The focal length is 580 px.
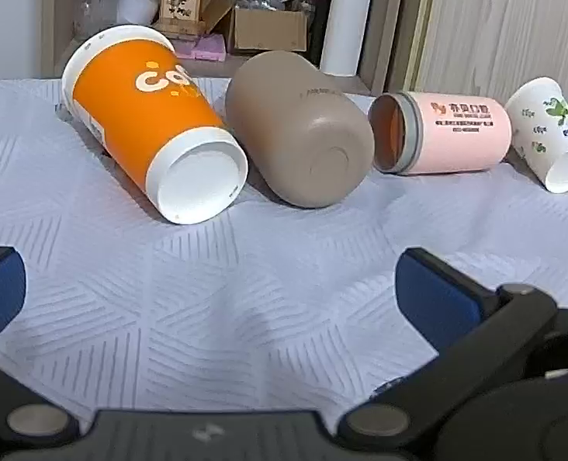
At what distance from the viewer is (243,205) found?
1.159 ft

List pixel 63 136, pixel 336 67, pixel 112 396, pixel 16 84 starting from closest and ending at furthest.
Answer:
pixel 112 396
pixel 63 136
pixel 16 84
pixel 336 67

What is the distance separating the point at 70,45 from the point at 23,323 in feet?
2.125

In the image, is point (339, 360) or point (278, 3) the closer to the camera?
point (339, 360)

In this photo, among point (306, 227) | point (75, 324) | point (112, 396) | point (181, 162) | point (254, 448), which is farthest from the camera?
point (306, 227)

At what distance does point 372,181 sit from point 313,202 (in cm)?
6.9

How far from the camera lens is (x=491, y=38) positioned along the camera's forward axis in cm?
72.9

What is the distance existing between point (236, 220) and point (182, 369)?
0.380ft

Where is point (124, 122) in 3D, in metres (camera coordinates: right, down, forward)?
(-0.094, -0.063, 0.329)

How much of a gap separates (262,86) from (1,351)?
0.233 metres

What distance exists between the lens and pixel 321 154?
0.345 metres

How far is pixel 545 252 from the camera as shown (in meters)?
0.366

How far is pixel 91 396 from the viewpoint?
0.221 metres

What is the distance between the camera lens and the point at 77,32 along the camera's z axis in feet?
2.638

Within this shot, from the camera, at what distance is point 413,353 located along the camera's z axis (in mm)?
275

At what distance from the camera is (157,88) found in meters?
0.333

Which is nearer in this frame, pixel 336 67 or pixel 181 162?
pixel 181 162

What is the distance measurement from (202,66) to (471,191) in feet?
1.671

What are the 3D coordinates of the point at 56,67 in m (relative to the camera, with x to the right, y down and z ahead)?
(-0.318, -0.223, 0.743)

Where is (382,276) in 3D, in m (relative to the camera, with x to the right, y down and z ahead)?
(0.055, 0.027, 0.321)

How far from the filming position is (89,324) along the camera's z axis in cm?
25.5

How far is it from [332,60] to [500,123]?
464 mm

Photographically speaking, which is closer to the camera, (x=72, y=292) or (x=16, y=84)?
(x=72, y=292)
